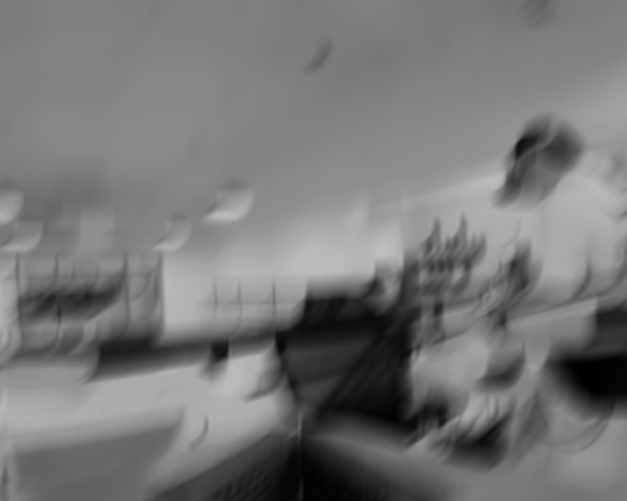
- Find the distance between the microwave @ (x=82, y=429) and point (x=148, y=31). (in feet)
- Roughly 11.0 ft in a straight line.
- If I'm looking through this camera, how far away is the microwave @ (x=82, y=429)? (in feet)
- 1.4 ft or so.
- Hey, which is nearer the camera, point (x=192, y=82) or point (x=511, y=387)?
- Point (x=511, y=387) is nearer the lens.
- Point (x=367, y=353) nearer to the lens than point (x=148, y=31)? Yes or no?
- Yes.
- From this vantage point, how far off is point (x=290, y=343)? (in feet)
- Point (x=290, y=343) sits about 4.0 ft away.
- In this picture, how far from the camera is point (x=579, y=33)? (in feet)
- Depth: 8.8 ft.
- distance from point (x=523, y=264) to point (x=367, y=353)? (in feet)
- It's about 9.2 ft.
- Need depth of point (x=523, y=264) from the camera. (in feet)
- It's roughly 11.0 ft from the lens.
